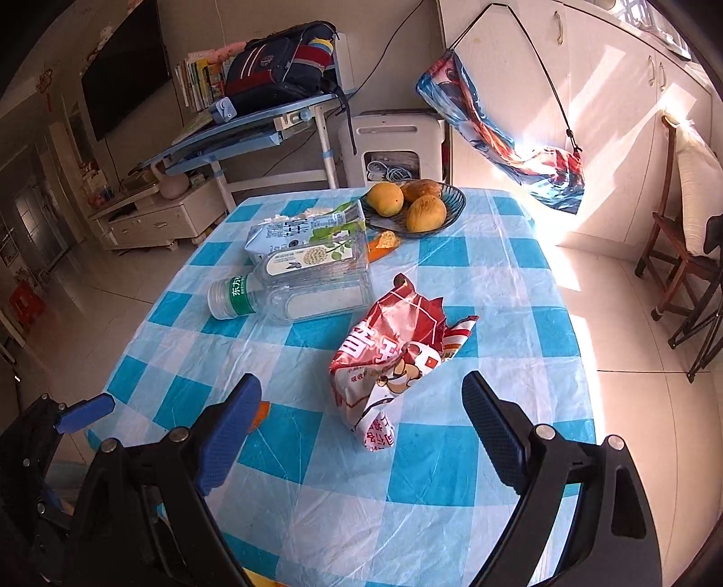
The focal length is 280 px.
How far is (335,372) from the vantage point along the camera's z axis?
0.17 meters

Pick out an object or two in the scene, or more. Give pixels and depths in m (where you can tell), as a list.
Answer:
- blue desk [253, 136]: 0.699 m
- wooden chair [678, 253]
- small orange scrap [384, 244]: 0.299 m

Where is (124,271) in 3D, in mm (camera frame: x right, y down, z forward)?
(-1614, -213, 1371)

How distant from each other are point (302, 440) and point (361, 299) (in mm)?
130

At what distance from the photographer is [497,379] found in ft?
0.60

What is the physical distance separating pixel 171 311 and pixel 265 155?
46.85 inches

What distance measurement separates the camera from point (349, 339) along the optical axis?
0.19 metres

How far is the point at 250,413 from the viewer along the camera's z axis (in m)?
0.10

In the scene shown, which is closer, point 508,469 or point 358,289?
point 508,469

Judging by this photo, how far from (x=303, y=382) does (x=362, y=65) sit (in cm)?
115.9

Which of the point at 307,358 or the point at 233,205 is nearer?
the point at 307,358

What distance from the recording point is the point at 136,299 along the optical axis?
1.11m

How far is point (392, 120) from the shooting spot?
770mm

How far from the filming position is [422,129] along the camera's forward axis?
0.75 meters

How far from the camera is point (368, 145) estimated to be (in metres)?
0.84

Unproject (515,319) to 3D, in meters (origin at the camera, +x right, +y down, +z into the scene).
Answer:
(0.135, 0.015, 0.218)

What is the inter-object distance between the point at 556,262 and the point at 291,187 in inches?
50.01

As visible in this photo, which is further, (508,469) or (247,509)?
(247,509)
